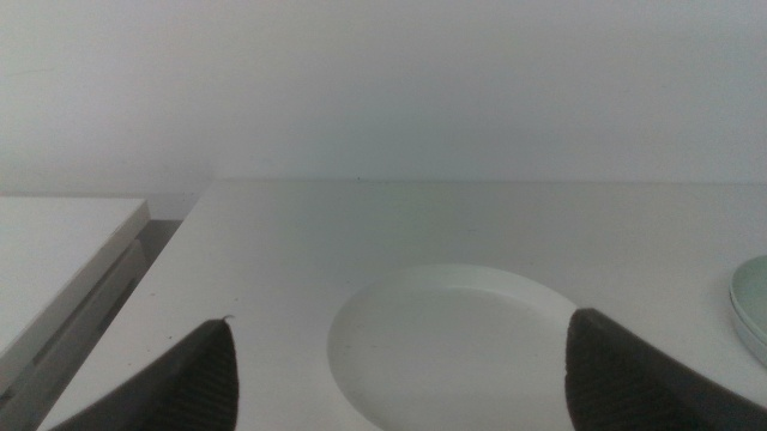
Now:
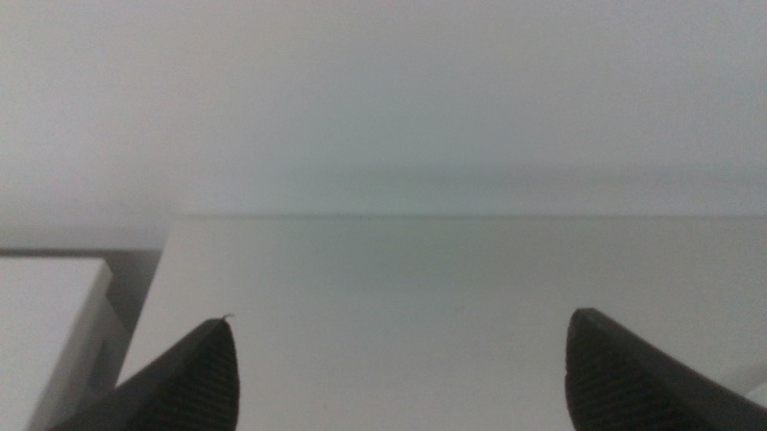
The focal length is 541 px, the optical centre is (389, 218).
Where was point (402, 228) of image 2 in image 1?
[417, 184]
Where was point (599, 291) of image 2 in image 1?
[606, 221]
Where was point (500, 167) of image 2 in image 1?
[506, 122]
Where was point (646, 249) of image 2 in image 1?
[647, 199]
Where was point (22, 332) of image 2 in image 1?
[60, 233]
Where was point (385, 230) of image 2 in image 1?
[401, 186]
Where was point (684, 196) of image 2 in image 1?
[678, 159]
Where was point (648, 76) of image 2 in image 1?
[629, 28]
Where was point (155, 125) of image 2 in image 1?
[205, 73]
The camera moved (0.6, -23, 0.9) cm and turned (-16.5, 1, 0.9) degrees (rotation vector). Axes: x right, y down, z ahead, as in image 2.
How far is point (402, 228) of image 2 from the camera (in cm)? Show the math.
Match in image 1: (417, 184)
Lens distortion: small
Corrected for the turn = (417, 184) rotated by (16.5, -1, -0.9) degrees = (407, 20)
Shift in y = 20 - 228 = -208 px
Pixels from centre = 20 - 218 = -198 px
Depth = (focal length * move down - pixels from centre * move ahead) / shift = (541 * (-23) - (-198) * 0.9) / (-208) = (-12443 - (-178.2)) / (-208) = -12264.8 / (-208) = 59.0 cm
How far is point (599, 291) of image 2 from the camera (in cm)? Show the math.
Match in image 1: (606, 221)
Lens distortion: small
Corrected for the turn = (606, 221) rotated by (16.5, -1, -0.9) degrees = (603, 58)
Shift in y = 58 - 291 = -233 px
Pixels from centre = 58 - 218 = -160 px
Depth = (focal length * move down - pixels from centre * move ahead) / shift = (541 * (-23) - (-160) * 0.9) / (-233) = (-12443 - (-144)) / (-233) = -12299 / (-233) = 52.8 cm
